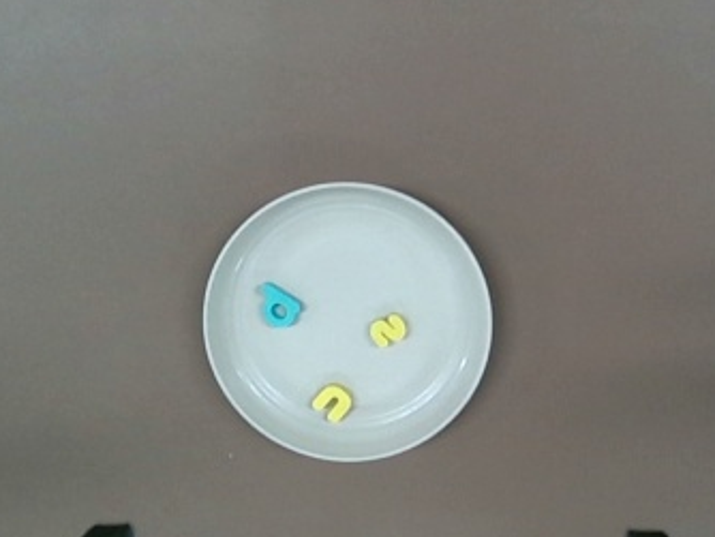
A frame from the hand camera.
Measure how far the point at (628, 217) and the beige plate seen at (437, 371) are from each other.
Approximately 0.173 metres.
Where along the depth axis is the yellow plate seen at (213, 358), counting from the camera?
No yellow plate in this image.
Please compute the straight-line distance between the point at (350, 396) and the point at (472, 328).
Approximately 0.102 metres.
